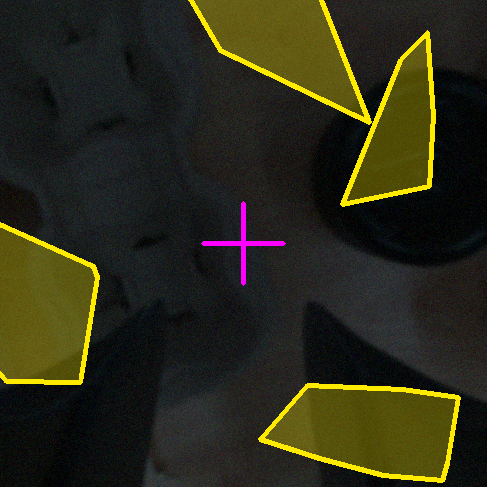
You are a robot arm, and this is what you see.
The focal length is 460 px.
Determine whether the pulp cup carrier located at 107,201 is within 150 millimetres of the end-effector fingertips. yes
